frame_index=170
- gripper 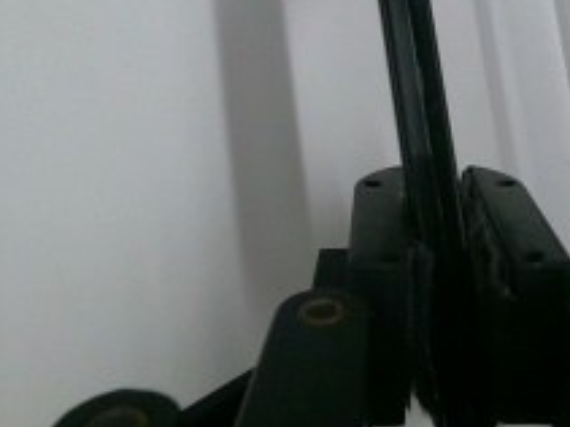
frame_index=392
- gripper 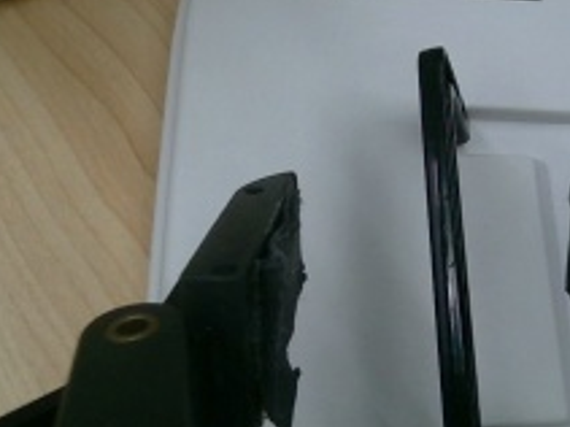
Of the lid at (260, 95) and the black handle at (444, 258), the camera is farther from the lid.
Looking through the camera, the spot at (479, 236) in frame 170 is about 87 millimeters away.
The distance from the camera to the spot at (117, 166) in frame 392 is 202 millimeters.
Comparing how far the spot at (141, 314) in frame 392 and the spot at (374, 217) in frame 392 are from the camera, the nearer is the spot at (141, 314) in frame 392.
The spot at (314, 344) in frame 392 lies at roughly 159 millimeters from the camera.
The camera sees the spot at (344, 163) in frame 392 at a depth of 174 millimeters.
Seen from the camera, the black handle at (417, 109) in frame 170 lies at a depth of 90 millimeters.
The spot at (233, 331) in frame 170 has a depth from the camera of 259 millimeters.
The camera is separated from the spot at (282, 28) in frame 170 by 276 millimeters.
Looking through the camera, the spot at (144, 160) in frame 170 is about 260 millimeters away.
